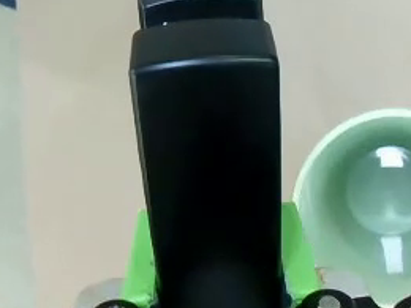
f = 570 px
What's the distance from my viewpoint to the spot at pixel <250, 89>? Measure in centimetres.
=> 10.7 cm.
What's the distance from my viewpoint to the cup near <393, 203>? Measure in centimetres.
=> 39.0 cm.
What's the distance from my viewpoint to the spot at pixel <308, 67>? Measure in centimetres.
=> 40.7 cm.
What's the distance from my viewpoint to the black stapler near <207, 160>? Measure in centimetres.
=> 11.3 cm.
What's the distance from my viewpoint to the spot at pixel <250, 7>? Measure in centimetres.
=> 12.2 cm.
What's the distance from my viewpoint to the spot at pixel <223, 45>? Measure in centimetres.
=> 10.9 cm.
